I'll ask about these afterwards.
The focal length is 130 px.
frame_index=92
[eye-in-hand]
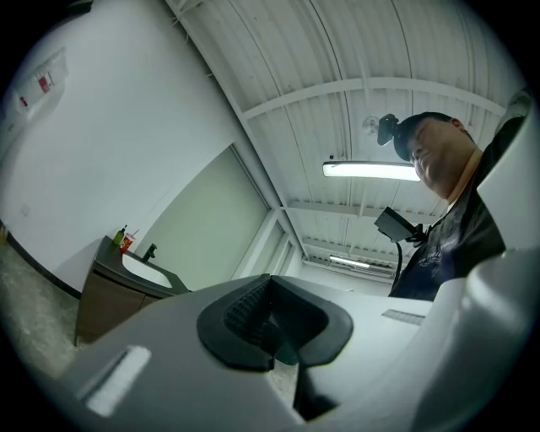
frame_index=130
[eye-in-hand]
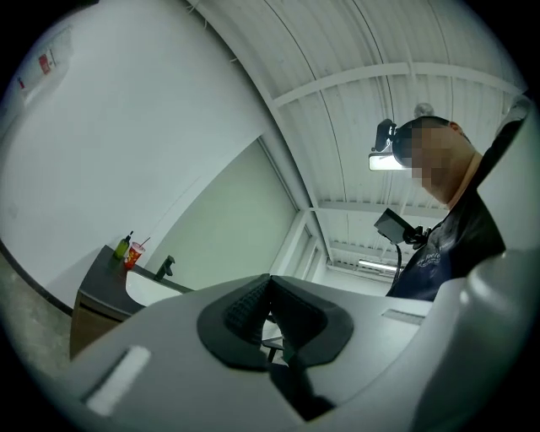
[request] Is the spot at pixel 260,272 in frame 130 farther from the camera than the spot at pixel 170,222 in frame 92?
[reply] yes
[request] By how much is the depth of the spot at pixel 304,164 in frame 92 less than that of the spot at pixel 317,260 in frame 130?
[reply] 1.53 meters
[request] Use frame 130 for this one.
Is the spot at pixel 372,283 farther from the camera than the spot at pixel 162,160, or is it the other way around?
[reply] the spot at pixel 372,283
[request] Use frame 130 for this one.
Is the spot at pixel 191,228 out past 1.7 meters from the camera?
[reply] no
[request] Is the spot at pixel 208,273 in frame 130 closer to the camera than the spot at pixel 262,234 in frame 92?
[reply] yes
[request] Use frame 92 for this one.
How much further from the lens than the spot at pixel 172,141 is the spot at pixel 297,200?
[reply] roughly 1.60 meters
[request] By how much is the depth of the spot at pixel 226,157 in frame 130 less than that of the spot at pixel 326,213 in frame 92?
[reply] 1.16 meters
